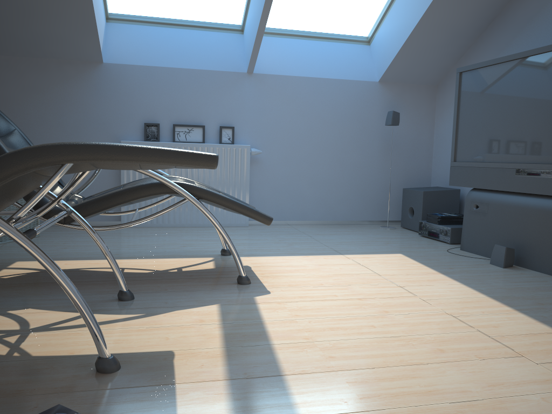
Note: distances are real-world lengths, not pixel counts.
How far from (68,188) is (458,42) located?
3.86 m

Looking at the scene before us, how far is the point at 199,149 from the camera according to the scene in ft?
14.8

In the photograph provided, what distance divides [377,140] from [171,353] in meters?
3.89

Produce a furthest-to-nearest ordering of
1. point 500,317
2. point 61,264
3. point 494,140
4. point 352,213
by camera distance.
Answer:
1. point 352,213
2. point 494,140
3. point 61,264
4. point 500,317

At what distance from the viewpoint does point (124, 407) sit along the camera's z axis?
1.29 metres

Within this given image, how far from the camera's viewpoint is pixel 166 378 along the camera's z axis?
57.8 inches

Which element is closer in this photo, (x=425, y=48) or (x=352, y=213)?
(x=425, y=48)

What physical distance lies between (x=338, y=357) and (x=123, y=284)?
1.10 metres

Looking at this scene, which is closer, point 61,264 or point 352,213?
point 61,264

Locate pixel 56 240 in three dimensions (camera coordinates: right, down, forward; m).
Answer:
(-1.70, 0.26, 3.71)

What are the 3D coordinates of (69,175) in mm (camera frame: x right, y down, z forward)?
(-1902, -290, 4399)

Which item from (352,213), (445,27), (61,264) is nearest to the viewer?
(61,264)

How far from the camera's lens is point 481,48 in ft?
14.5

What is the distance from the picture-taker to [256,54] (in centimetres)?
443

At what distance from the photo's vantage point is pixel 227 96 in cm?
465

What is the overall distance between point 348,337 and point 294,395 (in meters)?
0.52

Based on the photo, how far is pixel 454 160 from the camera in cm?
391

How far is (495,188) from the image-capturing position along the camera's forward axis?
347cm

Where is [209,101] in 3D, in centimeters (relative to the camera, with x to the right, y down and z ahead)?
(-64, -102, 461)

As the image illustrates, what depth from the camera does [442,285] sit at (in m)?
2.66

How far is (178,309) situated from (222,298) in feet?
0.82

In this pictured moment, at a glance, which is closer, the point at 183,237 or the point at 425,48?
the point at 183,237

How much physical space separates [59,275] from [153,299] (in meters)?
0.85
